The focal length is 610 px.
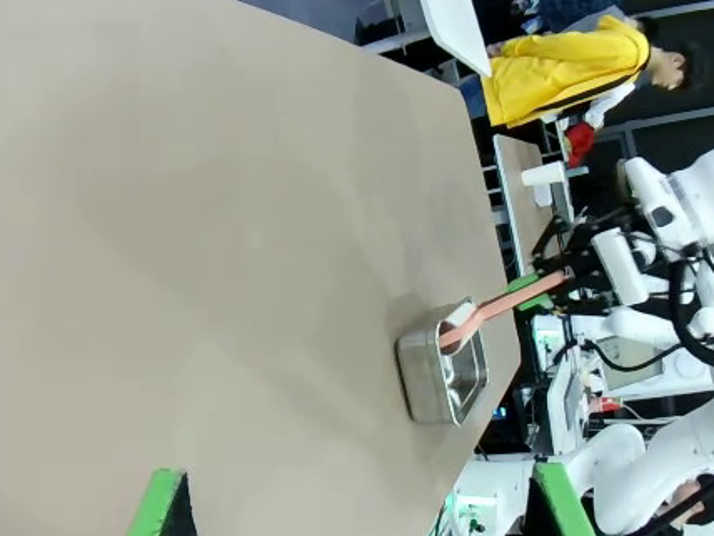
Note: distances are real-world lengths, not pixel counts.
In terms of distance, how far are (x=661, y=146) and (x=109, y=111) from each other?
4589 millimetres

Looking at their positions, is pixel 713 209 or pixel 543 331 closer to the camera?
pixel 713 209

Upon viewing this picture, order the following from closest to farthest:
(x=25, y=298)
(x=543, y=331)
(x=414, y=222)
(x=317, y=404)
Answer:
(x=25, y=298), (x=317, y=404), (x=414, y=222), (x=543, y=331)

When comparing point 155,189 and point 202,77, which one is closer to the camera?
point 155,189

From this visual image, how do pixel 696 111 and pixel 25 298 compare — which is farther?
pixel 696 111

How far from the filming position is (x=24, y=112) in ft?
0.965

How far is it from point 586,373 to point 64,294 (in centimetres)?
290.7

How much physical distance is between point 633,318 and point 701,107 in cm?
280.7

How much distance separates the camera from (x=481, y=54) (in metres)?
1.624

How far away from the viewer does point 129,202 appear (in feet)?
1.177

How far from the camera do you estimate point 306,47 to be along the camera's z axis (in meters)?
0.615

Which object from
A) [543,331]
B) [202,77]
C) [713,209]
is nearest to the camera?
[202,77]

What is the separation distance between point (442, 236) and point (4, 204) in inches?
27.80

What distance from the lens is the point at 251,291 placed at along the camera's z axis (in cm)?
45.7

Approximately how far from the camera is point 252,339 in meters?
0.448

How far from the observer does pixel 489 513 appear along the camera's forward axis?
1.123 metres

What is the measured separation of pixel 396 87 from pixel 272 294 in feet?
1.554

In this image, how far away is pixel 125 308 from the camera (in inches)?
13.45

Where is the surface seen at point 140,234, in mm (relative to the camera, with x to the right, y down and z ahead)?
(-135, -22, 364)

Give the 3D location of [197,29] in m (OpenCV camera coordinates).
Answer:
(-0.126, -0.193, 0.451)

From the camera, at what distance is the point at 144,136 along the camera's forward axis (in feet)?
1.247

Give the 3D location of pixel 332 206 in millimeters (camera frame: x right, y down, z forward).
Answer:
(-24, -62, 604)

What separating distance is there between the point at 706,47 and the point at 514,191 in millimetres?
2855
